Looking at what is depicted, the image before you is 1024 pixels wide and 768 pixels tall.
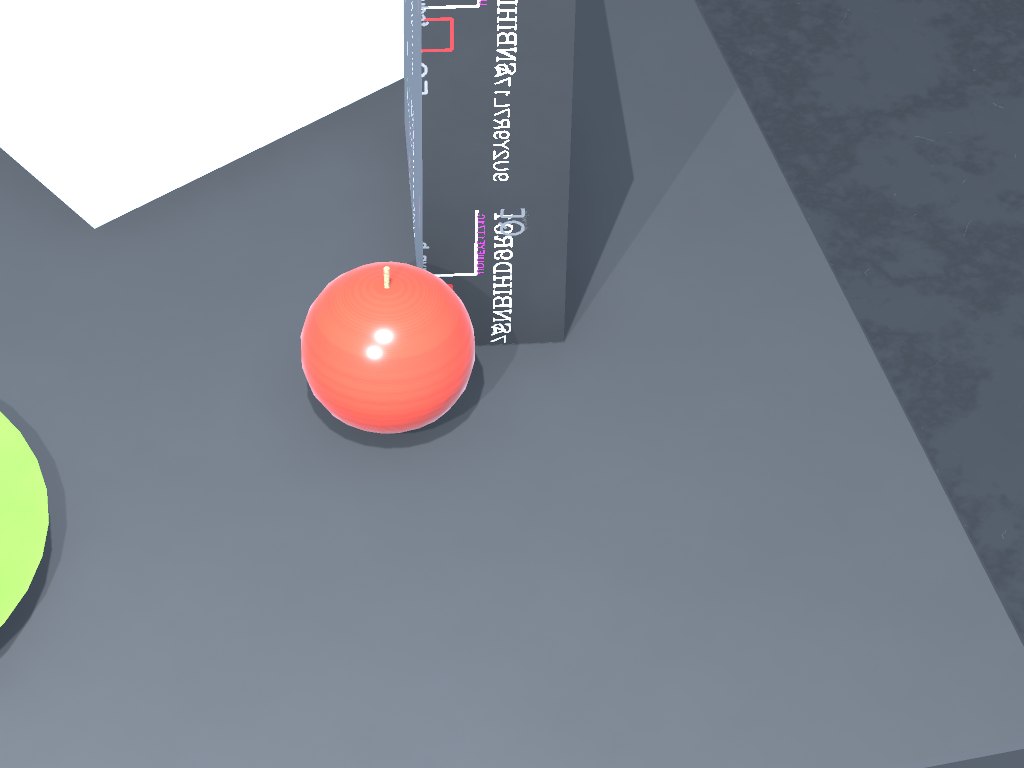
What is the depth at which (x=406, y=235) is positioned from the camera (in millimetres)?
1436

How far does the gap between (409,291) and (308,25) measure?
211 mm

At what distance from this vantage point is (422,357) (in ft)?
4.242

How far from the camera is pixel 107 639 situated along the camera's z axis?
124.5 centimetres

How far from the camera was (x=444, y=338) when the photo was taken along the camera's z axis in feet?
4.261

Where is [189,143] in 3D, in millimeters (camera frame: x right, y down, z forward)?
(-151, -113, 1448)

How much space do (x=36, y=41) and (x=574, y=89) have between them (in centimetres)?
27.6

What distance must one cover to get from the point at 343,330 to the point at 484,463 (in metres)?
0.087

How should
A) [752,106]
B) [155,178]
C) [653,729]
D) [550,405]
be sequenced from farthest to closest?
[752,106] > [155,178] > [550,405] > [653,729]

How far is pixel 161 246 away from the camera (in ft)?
4.684

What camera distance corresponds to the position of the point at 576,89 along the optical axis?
4.990ft

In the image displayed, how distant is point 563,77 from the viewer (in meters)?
1.282

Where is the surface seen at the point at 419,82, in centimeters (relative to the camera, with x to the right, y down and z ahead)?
(-3.9, -12.7, 130.1)

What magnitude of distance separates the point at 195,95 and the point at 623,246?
21.1 centimetres

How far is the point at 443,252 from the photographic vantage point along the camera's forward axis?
1.341 metres

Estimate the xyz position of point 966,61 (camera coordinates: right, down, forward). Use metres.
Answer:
(0.436, -0.309, 2.964)

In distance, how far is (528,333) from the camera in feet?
4.517

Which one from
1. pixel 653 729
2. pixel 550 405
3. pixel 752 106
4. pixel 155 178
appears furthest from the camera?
pixel 752 106

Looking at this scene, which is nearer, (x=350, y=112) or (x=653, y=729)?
(x=653, y=729)

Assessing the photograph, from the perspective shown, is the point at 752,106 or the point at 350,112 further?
the point at 752,106

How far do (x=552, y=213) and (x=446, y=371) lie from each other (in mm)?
87
